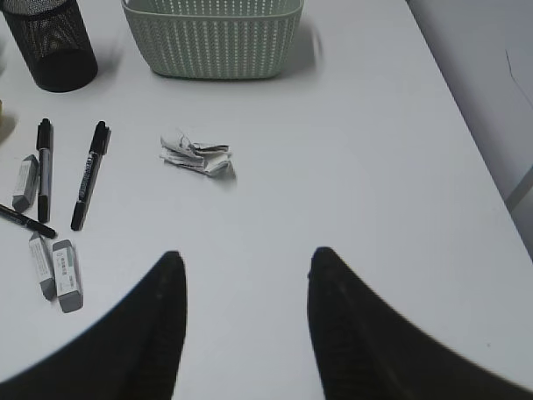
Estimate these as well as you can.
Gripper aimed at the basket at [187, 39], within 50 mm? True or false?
False.
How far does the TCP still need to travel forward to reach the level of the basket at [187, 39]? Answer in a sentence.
Along where the gripper points, the separation between its tips and the basket at [187, 39] is 38.8 cm.
